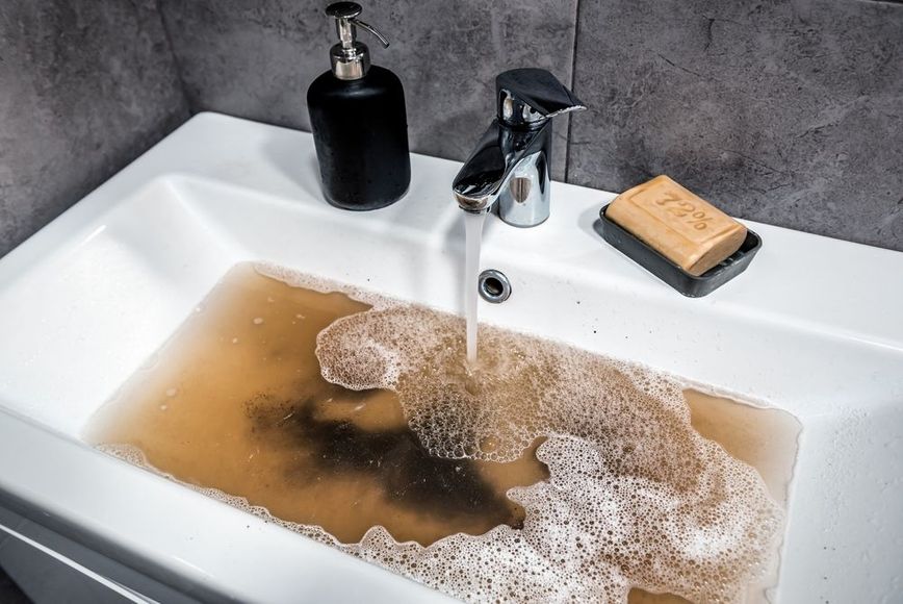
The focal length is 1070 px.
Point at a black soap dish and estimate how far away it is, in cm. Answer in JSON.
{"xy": [671, 268], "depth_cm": 82.4}
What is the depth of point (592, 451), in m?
0.820
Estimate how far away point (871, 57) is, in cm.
77.2
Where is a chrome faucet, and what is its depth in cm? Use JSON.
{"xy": [516, 150], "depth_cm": 80.8}
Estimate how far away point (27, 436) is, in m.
0.739
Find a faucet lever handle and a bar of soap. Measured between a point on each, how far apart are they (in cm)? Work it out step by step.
Faucet lever handle: at (532, 97), depth ≈ 76.7 cm
Bar of soap: at (677, 224), depth ≈ 82.4 cm
Offset in the image plane ≈ 14.6 cm
Depth offset = 82.4 - 76.7 = 5.7 cm
Straight-line distance = √(offset in the image plane² + depth offset²) = √(14.6² + 5.7²) = 15.7 cm
